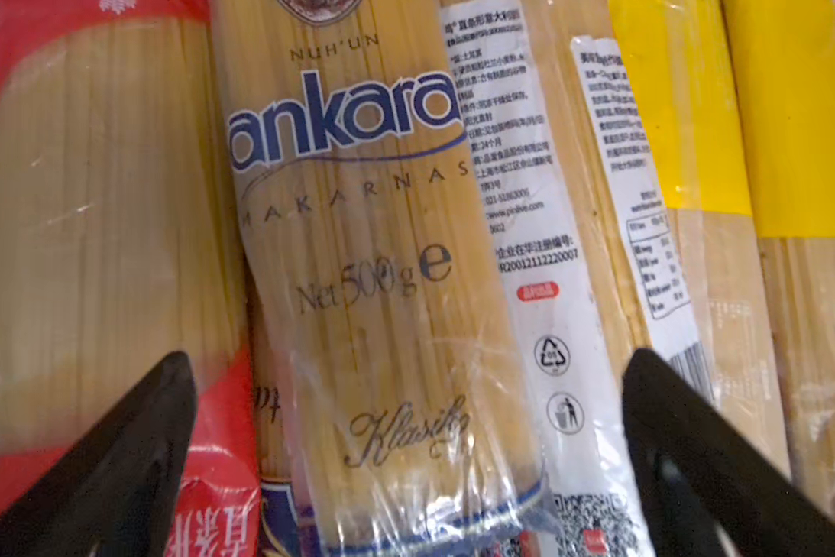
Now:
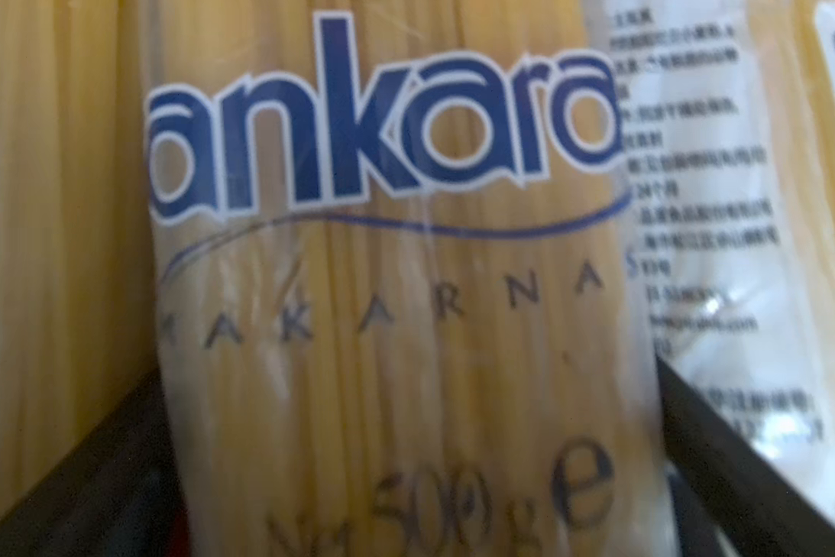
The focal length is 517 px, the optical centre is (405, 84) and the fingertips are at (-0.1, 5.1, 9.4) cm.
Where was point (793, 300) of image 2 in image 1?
[560, 190]
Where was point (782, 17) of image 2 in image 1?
[550, 47]
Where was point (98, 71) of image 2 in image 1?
[200, 110]
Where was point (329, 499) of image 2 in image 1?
[324, 276]
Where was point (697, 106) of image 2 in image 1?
[507, 97]
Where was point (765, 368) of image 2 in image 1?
[548, 226]
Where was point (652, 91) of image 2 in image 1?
[484, 92]
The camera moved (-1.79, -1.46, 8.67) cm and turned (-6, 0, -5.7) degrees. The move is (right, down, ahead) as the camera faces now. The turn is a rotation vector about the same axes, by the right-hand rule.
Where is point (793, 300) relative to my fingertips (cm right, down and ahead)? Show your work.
Same point in image 1: (560, 190)
Lens distortion: small
Without the rotation = (560, 190) rotated by (6, 0, 5.7) degrees = (549, 149)
Disparity in x = 549 - 793 = -244 px
Pixels from centre = 549 - 405 = 144 px
Depth = (focal length × move right - pixels from centre × move ahead) / disparity = (517 × (-1.79) - 144 × 8.67) / (-244) = (-925.43 - 1248.48) / (-244) = -2173.91 / (-244) = 8.9 cm
Right of the camera ≈ 6.7 cm
Down from the camera ≈ 3.5 cm
From the fingertips = (right, down, depth) - fingertips = (6.7, 3.5, 8.9) - (-0.1, 5.1, 9.4) = (6.8, -1.6, -0.5) cm
Would closing now pinch that exact spot? no
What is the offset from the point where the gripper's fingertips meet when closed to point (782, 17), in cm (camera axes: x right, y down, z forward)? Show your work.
Same point in image 1: (550, 47)
Lens distortion: small
Without the rotation = (550, 47) rotated by (6, 0, 5.7) degrees = (557, 7)
Disparity in x = 557 - 782 = -225 px
Pixels from centre = 557 - 405 = 152 px
Depth = (focal length × move right - pixels from centre × move ahead) / disparity = (517 × (-1.79) - 152 × 8.67) / (-225) = (-925.43 - 1317.84) / (-225) = -2243.27 / (-225) = 10.0 cm
Right of the camera = (x - centre x) × depth / focal length = (782 - 405) × 10.0 / 517 = 7.3 cm
Down from the camera = (y - centre y) × depth / focal length = (17 - 84) × 10.0 / 517 = -1.3 cm
From the fingertips = (right, down, depth) - fingertips = (7.3, -1.3, 10.0) - (-0.1, 5.1, 9.4) = (7.4, -6.4, 0.6) cm
Would closing now pinch that exact spot? no
